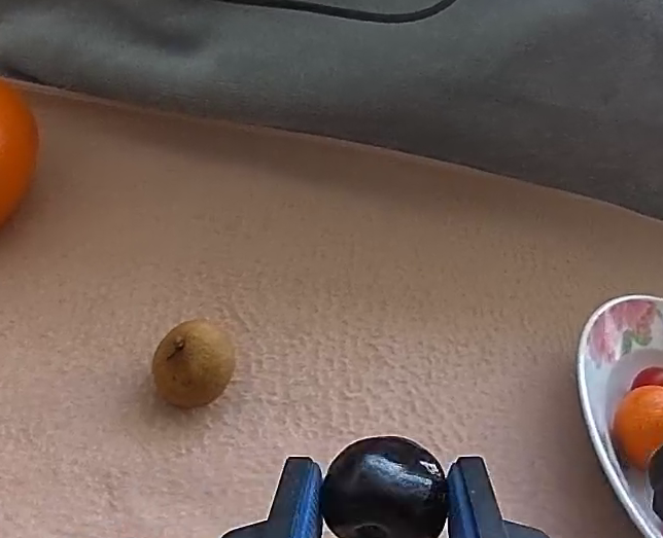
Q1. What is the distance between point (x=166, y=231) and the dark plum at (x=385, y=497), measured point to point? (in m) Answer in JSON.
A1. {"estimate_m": 0.180}

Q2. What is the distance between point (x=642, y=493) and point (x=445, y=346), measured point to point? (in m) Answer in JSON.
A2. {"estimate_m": 0.107}

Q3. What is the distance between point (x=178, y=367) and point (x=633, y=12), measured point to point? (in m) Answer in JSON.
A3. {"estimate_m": 0.268}

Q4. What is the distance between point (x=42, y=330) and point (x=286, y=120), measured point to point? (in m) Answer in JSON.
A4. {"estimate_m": 0.157}

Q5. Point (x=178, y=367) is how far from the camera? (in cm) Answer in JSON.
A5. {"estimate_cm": 19.5}

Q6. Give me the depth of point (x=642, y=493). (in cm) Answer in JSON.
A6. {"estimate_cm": 23.0}

